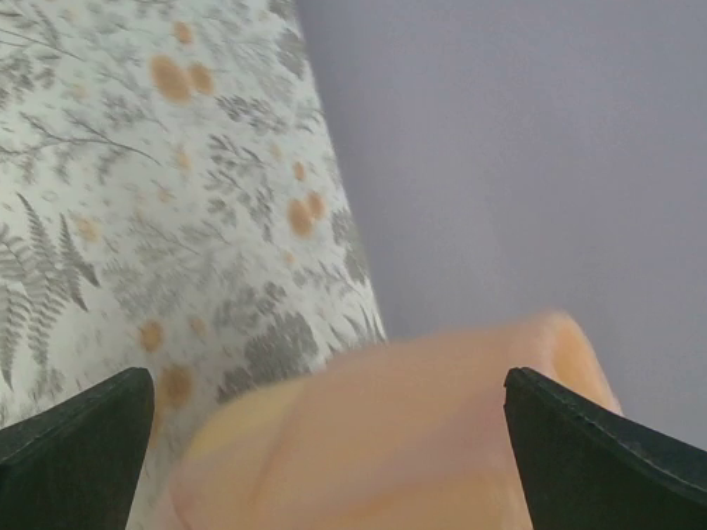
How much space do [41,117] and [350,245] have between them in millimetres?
369

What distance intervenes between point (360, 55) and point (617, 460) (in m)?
0.716

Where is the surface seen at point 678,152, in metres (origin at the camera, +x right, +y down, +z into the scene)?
(0.328, -0.113, 0.622)

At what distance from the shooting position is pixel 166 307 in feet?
1.380

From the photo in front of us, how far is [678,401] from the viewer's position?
65.4cm

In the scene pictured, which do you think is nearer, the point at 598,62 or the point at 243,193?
the point at 243,193

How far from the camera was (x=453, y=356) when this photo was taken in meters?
0.307

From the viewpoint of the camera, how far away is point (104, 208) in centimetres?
39.5

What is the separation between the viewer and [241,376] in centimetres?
47.1

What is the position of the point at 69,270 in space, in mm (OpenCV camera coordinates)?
(-172, 4, 361)

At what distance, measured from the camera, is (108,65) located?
0.430 metres

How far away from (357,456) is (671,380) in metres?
0.504

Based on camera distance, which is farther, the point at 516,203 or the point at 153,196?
the point at 516,203

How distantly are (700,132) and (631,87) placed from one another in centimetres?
8.1

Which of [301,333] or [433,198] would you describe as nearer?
[301,333]

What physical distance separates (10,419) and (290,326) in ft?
0.875

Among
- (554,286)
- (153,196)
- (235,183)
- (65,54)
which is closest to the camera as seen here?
(65,54)

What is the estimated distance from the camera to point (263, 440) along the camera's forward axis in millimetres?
324

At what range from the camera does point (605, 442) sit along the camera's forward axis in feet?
0.311

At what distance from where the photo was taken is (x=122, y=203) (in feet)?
1.345

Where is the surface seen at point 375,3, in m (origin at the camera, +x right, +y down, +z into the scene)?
(0.026, -0.308, 0.730)

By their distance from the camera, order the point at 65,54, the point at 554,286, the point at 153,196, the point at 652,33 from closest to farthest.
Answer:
1. the point at 65,54
2. the point at 153,196
3. the point at 652,33
4. the point at 554,286

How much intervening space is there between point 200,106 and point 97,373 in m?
0.247
